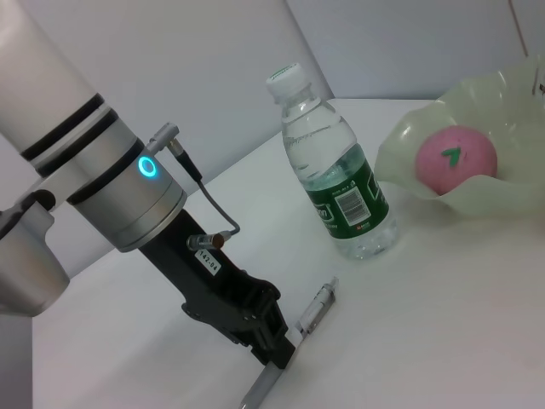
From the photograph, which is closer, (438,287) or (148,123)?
(438,287)

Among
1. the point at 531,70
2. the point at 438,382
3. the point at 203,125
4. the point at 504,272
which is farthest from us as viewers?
the point at 203,125

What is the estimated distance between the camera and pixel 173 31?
78.8cm

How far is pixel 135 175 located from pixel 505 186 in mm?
247

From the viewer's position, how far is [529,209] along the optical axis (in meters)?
0.382

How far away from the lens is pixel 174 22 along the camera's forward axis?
786mm

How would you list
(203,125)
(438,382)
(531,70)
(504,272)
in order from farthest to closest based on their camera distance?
(203,125) > (531,70) > (504,272) > (438,382)

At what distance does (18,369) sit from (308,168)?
622 mm

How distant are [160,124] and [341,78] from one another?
303mm

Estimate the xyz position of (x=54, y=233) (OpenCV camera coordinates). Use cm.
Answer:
(-33.6, 4.2, 78.2)

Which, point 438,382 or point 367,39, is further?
point 367,39

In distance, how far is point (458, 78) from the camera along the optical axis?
2.083 ft

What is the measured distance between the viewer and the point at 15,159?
0.739 m

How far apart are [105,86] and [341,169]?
19.42 inches

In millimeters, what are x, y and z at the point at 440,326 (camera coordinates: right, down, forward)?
(110, 82, 353)

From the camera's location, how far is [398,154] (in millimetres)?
505

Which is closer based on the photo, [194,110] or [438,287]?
[438,287]

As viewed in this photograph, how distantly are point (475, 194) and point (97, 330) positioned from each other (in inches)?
17.65

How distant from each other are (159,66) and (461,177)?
1.731 feet

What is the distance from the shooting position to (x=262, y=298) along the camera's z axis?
34.0 cm

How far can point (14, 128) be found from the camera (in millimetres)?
270

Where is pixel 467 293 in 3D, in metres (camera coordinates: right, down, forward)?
(0.134, 0.062, 0.367)

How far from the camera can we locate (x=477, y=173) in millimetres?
430
